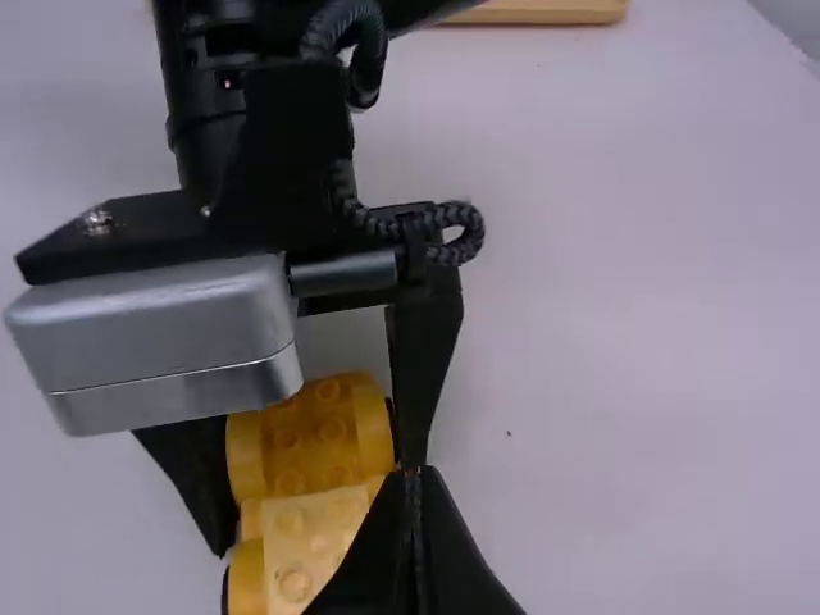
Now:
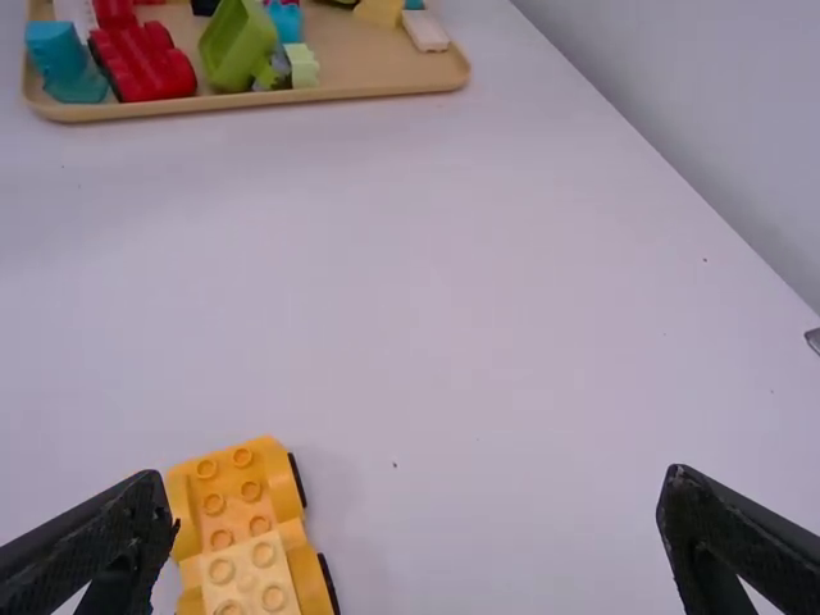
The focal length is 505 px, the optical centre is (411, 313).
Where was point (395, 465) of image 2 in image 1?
[510, 433]
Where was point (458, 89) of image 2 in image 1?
[613, 21]
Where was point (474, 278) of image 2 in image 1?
[621, 230]
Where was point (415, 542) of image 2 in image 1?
[527, 534]
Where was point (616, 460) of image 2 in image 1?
[804, 478]
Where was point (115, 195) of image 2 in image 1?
hidden
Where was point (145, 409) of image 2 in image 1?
hidden
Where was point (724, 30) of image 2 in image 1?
out of view
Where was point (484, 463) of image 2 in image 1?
[622, 450]
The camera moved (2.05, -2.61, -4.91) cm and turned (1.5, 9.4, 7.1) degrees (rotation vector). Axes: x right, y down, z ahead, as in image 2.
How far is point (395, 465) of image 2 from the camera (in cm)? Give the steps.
Same point in image 1: (510, 433)
Lens distortion: small
Without the rotation = (510, 433) rotated by (-1.5, -9.4, -7.1) degrees = (441, 436)
Disparity in x = 441 - 395 = 46 px
Pixels from centre = 441 - 411 = 30 px
Depth = (focal length × move right - pixels from centre × move ahead) / disparity = (505 × 2.05 - 30 × (-4.91)) / 46 = (1035.25 - (-147.3)) / 46 = 1182.55 / 46 = 25.7 cm
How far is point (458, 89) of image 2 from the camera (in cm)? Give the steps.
Same point in image 1: (613, 21)
Lens distortion: small
Without the rotation = (613, 21) rotated by (-1.5, -9.4, -7.1) degrees = (486, 34)
Disparity in y = 34 - 89 = -55 px
Pixels from centre = 34 - 313 = -279 px
Depth = (focal length × move down - pixels from centre × move ahead) / disparity = (505 × (-2.61) - (-279) × (-4.91)) / (-55) = (-1318.05 - 1369.89) / (-55) = -2687.94 / (-55) = 48.9 cm
